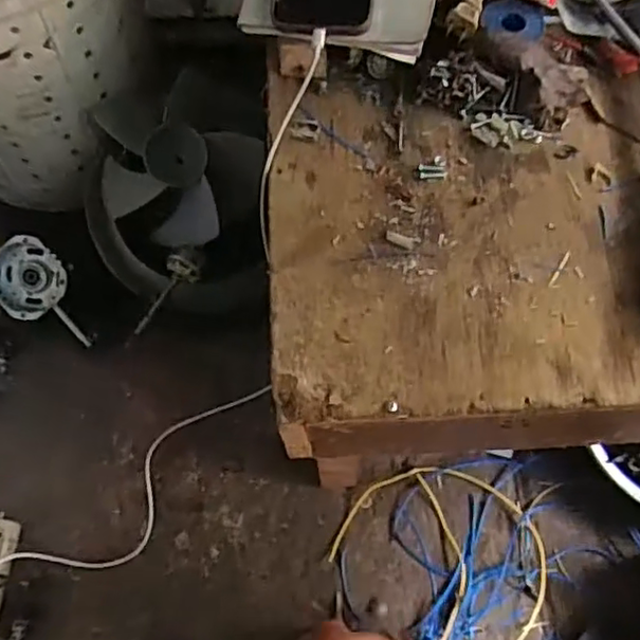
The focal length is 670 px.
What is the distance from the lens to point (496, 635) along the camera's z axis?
2.222 ft

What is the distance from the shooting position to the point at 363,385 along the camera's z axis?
452 mm

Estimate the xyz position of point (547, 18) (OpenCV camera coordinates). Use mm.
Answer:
(193, -255, 562)

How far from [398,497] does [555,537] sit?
0.575ft

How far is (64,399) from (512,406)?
55.7 centimetres

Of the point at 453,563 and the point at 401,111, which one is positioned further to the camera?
the point at 453,563

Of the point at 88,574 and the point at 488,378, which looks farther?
the point at 88,574

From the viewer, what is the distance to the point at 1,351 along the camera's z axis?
2.653 feet

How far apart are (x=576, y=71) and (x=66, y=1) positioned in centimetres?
45.5

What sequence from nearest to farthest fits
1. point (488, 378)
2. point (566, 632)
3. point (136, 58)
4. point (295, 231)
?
point (488, 378)
point (295, 231)
point (566, 632)
point (136, 58)

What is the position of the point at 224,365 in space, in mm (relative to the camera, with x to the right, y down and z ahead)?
(-112, 54, 797)

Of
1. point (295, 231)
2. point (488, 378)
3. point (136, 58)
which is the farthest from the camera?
point (136, 58)

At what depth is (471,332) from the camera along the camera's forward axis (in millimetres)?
467

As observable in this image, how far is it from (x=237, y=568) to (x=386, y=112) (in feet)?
1.615

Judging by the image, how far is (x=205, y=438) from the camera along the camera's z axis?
0.776 meters

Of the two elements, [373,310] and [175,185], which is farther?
[175,185]

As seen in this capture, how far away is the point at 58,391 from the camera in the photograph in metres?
0.798

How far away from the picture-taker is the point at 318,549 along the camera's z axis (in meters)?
0.724

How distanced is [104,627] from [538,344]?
0.520m

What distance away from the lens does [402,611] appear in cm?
69.6

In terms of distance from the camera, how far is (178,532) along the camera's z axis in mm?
735

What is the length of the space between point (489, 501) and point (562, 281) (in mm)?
340

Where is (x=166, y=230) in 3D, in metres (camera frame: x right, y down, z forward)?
(-0.168, -0.099, 0.745)
